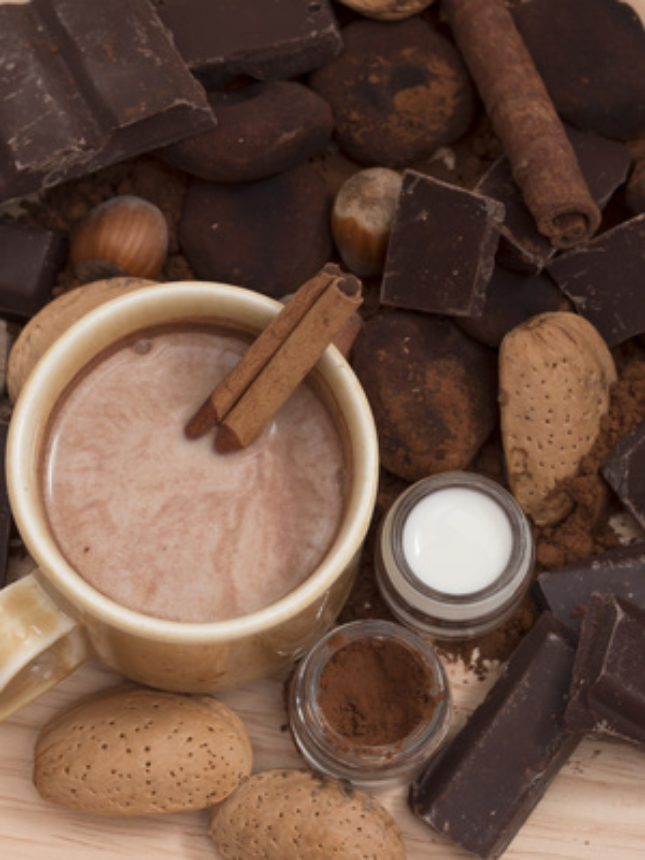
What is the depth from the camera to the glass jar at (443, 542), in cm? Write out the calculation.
Edge pixels: (451, 471), (451, 641)
Real span across the line of sight ≈ 3.4 cm
Apparent span = 641 − 471 = 170 px
Focal length ≈ 2470 px
Depth = focal length × real span / apparent span = 2470 × 3.4 / 170 = 49.4 cm
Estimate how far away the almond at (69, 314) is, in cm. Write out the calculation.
Edge pixels: (9, 399), (148, 279)
Real span across the line of sight ≈ 3.7 cm
Apparent span = √((148 − 9)² + (399 − 279)²) = 184 px
Depth = focal length × real span / apparent span = 2470 × 3.7 / 184 = 49.7 cm
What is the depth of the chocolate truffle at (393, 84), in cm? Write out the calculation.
Edge pixels: (310, 86), (472, 86)
Real span across the line of sight ≈ 3.4 cm
Apparent span = 472 − 310 = 162 px
Depth = focal length × real span / apparent span = 2470 × 3.4 / 162 = 51.8 cm
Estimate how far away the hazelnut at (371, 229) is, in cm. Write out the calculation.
Edge pixels: (382, 168), (357, 275)
Real span across the line of sight ≈ 2.3 cm
Apparent span = √((382 − 357)² + (275 − 168)²) = 110 px
Depth = focal length × real span / apparent span = 2470 × 2.3 / 110 = 51.6 cm
